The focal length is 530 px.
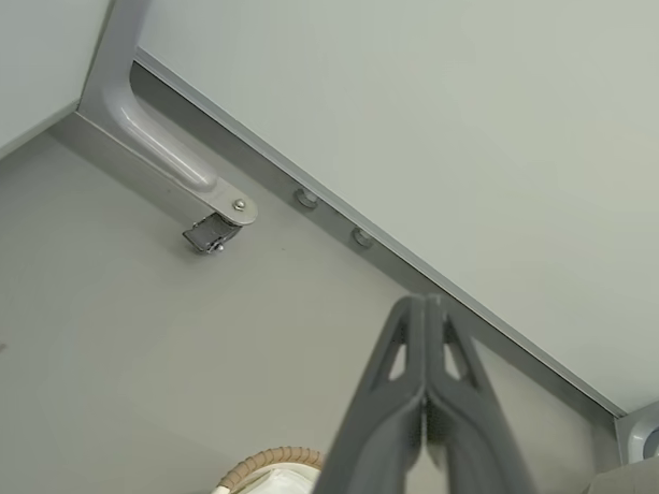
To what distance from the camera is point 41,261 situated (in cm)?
54.7

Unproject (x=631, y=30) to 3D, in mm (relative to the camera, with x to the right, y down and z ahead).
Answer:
(301, -219, 493)

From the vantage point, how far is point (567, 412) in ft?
2.830

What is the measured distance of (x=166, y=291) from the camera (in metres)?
0.598

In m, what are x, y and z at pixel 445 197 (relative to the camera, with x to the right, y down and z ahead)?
(0.153, -0.066, 0.673)

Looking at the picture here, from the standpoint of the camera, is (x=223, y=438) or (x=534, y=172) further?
(x=534, y=172)

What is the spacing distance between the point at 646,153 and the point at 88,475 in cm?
65.1

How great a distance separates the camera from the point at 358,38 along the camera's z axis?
1.918ft

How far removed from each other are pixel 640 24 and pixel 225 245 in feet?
1.718

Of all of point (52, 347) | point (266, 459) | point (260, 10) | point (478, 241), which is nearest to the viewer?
point (266, 459)

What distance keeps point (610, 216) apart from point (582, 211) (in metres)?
0.036

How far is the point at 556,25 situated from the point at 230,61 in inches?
14.46

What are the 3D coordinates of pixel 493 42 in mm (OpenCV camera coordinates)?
(174, -217, 543)

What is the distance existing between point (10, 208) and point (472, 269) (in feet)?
1.805

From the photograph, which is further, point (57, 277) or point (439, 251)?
point (439, 251)

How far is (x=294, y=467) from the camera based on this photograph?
0.400m

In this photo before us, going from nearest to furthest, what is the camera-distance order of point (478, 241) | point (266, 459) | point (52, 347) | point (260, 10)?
point (266, 459) → point (52, 347) → point (260, 10) → point (478, 241)

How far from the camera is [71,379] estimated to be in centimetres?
49.8

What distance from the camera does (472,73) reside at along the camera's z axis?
0.569 m

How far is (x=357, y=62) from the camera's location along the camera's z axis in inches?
23.68

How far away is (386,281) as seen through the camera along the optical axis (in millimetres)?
804

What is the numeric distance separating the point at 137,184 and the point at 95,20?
205 mm
